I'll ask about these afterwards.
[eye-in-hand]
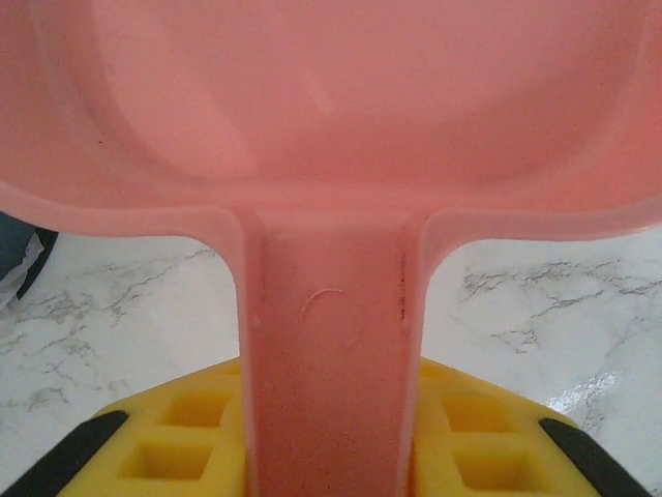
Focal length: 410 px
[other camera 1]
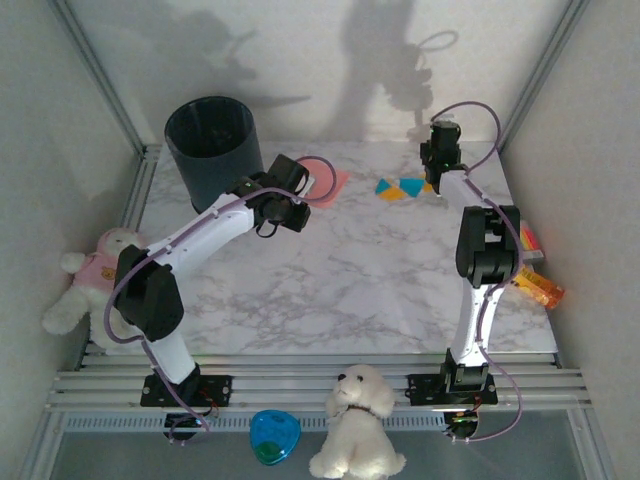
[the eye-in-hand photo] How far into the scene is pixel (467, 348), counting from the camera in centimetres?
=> 24.9
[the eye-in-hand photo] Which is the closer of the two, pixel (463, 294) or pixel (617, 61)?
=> pixel (617, 61)
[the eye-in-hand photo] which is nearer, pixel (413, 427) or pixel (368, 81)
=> pixel (413, 427)
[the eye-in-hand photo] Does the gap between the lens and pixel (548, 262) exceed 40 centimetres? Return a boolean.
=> false
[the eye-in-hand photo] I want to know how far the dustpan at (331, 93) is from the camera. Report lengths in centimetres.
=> 8.3
